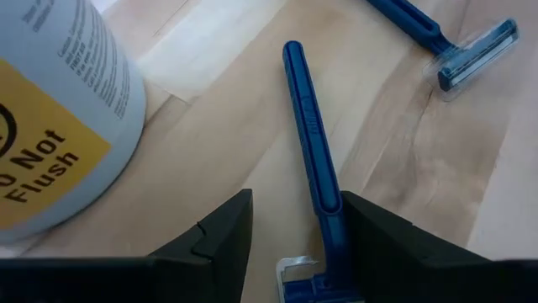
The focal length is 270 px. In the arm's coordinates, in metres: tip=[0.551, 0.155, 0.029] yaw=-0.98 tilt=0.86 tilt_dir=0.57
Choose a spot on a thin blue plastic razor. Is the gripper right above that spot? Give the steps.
Thin blue plastic razor: pixel (329, 287)
Going straight down, the gripper lands at: (296, 202)
Gap right in the image: about 0.010 m
Gap up in the image: about -0.031 m
Image right, in the arm's axes = (cos(yaw), sin(yaw)) = (cos(-0.98), sin(-0.98)) = (0.557, -0.830)
Image up, in the arm's axes = (-sin(yaw), cos(yaw)) = (0.830, 0.557)
Move = gap right * image right + gap up * image up = 0.010 * (0.557, -0.830) + (-0.031) * (0.830, 0.557) = (-0.020, -0.026) m
Goal = tip + move = (0.551, 0.155) + (-0.020, -0.026) = (0.531, 0.129) m
Distance to move = sqrt((-0.020)^2 + (-0.026)^2) = 0.033 m
Lined up (within 0.02 m)? 0.033 >= 0.02, so no
